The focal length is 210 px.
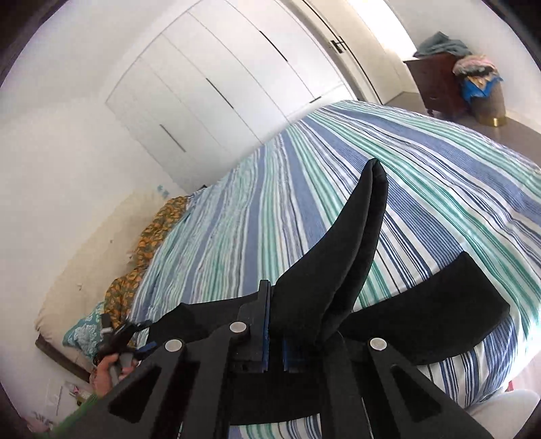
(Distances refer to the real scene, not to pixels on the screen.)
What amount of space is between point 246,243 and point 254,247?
59 millimetres

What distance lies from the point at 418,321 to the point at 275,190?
0.680m

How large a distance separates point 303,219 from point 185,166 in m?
2.319

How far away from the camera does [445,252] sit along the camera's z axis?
0.235 metres

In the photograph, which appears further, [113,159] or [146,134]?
[146,134]

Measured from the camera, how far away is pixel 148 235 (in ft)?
4.359

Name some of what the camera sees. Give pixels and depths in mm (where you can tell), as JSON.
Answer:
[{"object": "teal pillow", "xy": [85, 334]}, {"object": "dark dresser", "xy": [436, 81]}, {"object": "pants", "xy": [440, 311], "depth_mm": 190}, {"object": "striped bed cover", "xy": [338, 169], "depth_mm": 590}]

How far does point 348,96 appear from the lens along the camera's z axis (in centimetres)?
181.6

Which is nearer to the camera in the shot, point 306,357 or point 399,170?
point 306,357

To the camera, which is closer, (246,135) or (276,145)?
(276,145)

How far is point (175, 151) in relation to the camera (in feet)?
7.304

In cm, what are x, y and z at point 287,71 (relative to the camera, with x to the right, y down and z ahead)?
(13.3, -165.9, 168.2)

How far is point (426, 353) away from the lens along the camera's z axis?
161mm

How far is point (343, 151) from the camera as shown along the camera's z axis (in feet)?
2.161

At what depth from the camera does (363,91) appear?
71.66 inches

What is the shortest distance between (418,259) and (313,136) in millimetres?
890

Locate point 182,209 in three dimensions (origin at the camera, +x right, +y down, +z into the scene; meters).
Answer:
(-0.778, -0.194, 1.634)

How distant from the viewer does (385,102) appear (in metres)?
1.935
